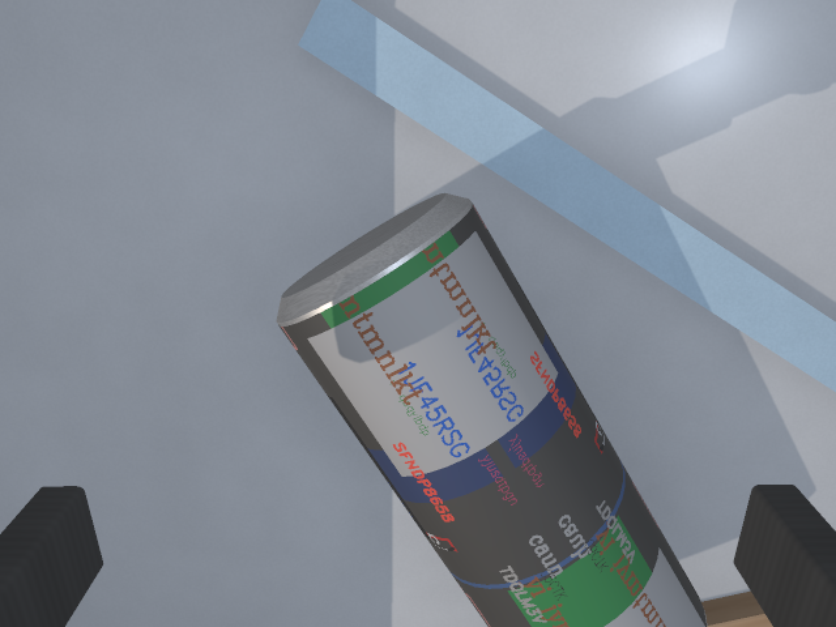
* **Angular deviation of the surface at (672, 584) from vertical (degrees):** 31 deg
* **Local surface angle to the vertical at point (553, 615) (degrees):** 83 deg
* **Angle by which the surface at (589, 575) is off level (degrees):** 18 deg
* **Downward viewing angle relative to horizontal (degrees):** 73 deg
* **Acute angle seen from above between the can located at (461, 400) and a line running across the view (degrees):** 59 deg
